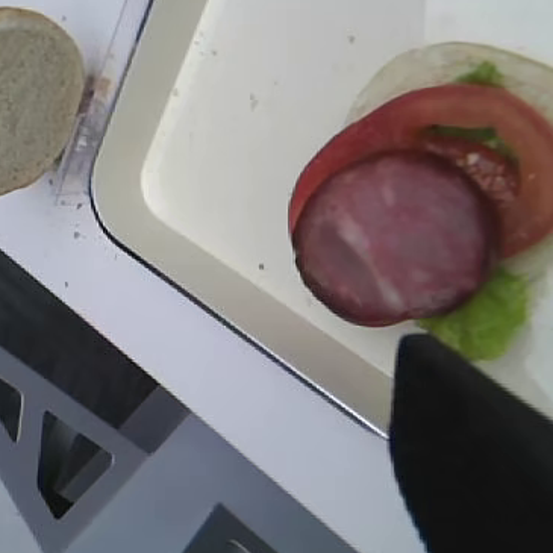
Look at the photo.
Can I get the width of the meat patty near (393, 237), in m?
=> It's about 0.061 m across.
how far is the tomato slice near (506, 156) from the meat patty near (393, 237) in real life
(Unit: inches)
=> approx 1.6 in
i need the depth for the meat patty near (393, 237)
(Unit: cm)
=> Close to 22.6 cm.
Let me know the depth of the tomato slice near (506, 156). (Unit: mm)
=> I'd estimate 223 mm.
